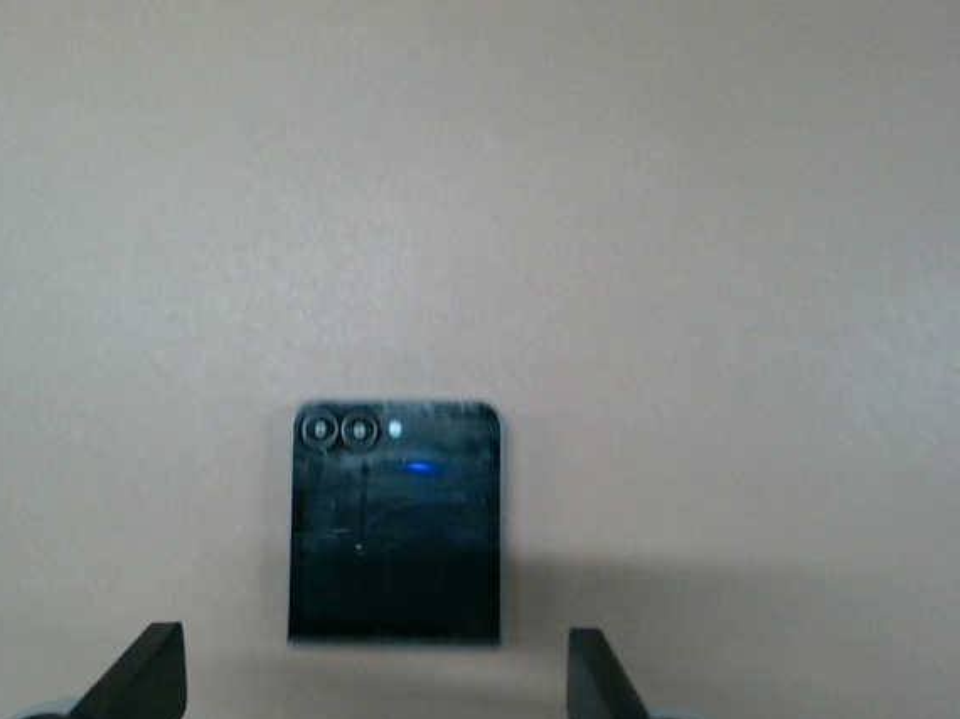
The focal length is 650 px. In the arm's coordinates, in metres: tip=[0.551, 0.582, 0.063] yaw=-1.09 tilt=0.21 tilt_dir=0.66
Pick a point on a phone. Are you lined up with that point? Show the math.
Phone: at (396, 546)
Going straight down, the gripper lands at: (398, 598)
Offset right in the image ≈ -0.001 m
Offset up in the image ≈ 0.017 m
Image right, in the arm's axes = (cos(yaw), sin(yaw)) = (cos(-1.09), sin(-1.09)) = (0.462, -0.887)
Image up, in the arm's axes = (-sin(yaw), cos(yaw)) = (0.887, 0.462)
Move = offset right * image right + offset up * image up = -0.001 * (0.462, -0.887) + 0.017 * (0.887, 0.462) = (0.015, 0.009) m
Goal = tip + move = (0.551, 0.582) + (0.015, 0.009) = (0.566, 0.591) m
Distance to move = sqrt(0.015^2 + 0.009^2) = 0.017 m
Lined up (within 0.02 m)? 0.017 < 0.02, so yes
